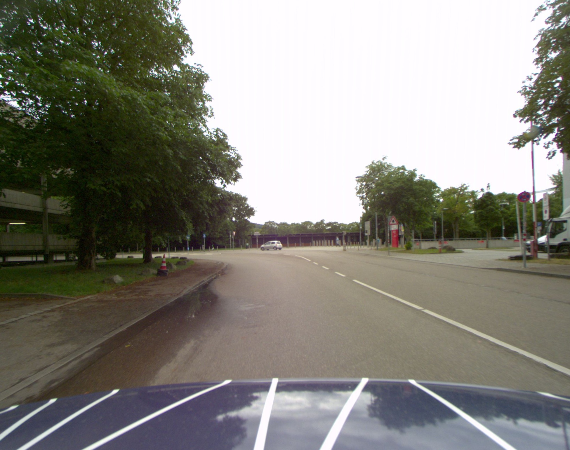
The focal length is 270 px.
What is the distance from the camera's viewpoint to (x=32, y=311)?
6.13 m

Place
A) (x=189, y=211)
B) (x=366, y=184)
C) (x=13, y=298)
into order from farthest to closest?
(x=366, y=184) → (x=189, y=211) → (x=13, y=298)

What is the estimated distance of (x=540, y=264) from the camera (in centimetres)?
1208

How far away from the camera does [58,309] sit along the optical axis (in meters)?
6.39

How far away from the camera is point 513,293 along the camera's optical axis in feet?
23.8

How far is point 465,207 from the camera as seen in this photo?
48750 millimetres

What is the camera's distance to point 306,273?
13608 millimetres

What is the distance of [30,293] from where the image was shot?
24.2ft

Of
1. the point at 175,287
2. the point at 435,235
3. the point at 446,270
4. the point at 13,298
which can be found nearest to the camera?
the point at 13,298

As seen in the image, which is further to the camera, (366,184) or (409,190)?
(366,184)

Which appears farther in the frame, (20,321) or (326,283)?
(326,283)

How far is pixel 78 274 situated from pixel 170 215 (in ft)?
17.0

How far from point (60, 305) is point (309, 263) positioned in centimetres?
1429

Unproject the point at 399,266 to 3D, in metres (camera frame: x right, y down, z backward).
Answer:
(6.18, 2.29, -14.48)

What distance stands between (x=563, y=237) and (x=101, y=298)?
24686mm

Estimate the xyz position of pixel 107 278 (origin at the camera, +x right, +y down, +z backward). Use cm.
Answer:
(-755, 229, -1083)

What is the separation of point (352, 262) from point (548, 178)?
4893cm

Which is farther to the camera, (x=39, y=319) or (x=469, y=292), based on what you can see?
(x=469, y=292)

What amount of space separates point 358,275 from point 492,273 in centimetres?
517

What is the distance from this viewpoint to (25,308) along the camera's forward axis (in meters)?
6.35

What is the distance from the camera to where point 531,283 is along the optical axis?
8.67 m

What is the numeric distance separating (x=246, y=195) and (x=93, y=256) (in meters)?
55.0

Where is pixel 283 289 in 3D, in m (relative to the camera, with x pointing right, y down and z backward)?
(-0.07, 2.36, -9.50)
